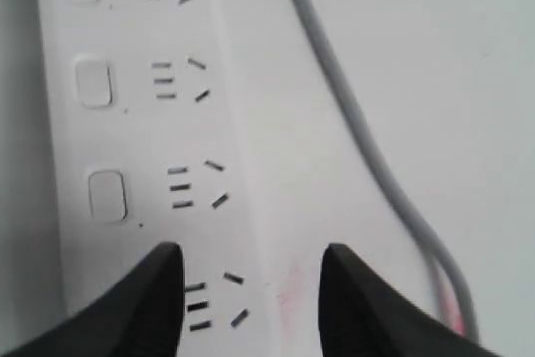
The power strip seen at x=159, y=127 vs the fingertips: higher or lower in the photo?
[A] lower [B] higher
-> [B] higher
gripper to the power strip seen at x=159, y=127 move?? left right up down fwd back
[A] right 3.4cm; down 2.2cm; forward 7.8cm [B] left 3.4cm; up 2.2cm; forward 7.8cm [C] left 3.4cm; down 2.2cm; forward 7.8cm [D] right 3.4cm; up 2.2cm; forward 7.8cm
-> [B] left 3.4cm; up 2.2cm; forward 7.8cm
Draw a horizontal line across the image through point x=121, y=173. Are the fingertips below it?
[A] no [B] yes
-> [B] yes
